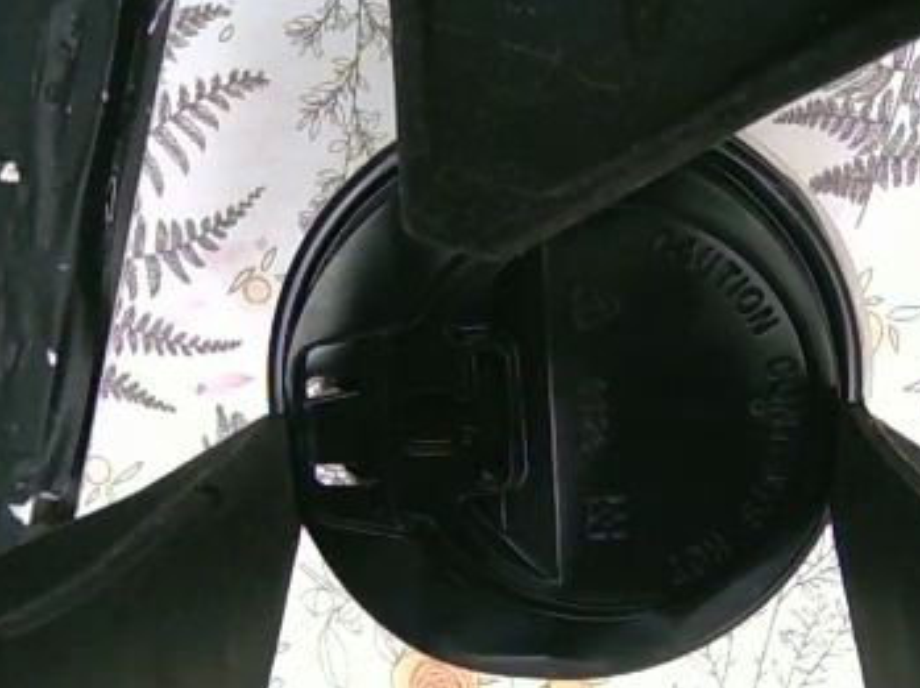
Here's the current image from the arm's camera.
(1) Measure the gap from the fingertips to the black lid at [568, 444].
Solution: 0.2 inches
